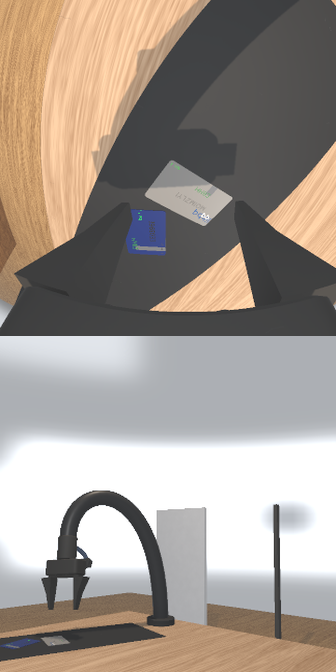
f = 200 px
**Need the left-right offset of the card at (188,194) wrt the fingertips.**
It comes to 0.2 cm right.

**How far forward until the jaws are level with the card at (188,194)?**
Roughly 7.5 cm ahead of the tips.

